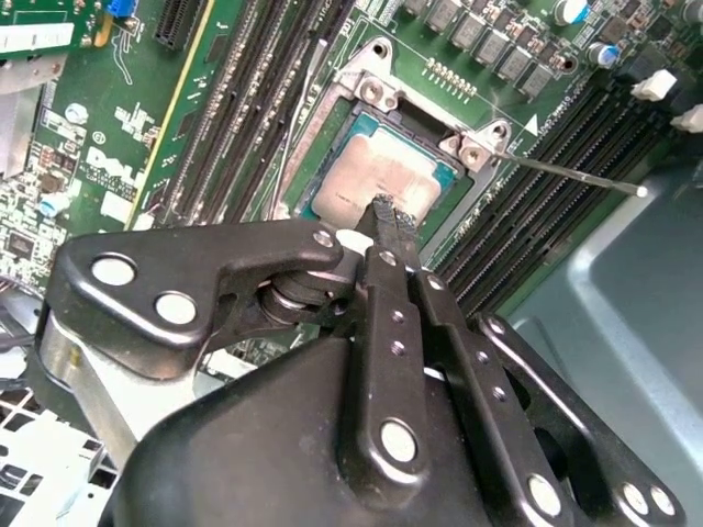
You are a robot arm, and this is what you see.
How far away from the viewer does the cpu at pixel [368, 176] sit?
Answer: 7 inches.
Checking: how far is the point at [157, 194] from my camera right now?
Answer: 7 inches.
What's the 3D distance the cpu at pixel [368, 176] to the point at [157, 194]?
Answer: 3 inches.
